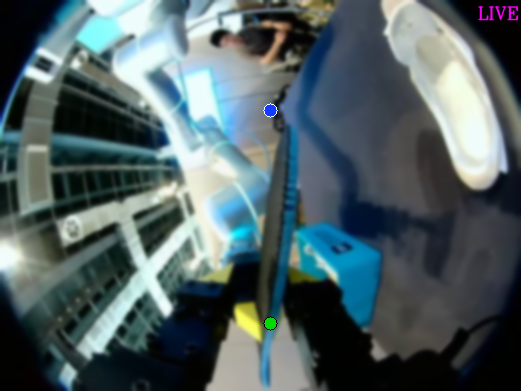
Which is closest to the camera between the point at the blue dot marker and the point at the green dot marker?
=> Depth-wise, of the point at the blue dot marker and the point at the green dot marker, the nearer is the point at the green dot marker.
